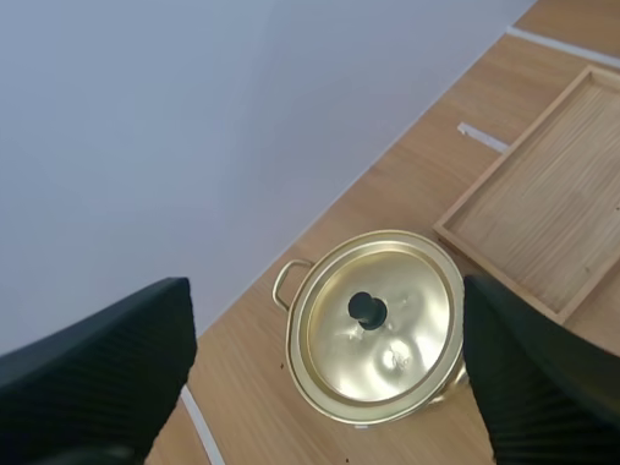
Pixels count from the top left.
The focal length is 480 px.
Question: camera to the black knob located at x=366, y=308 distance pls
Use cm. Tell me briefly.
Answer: I'd say 38.6 cm.

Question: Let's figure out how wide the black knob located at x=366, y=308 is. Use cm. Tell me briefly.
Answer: 3.4 cm or so.

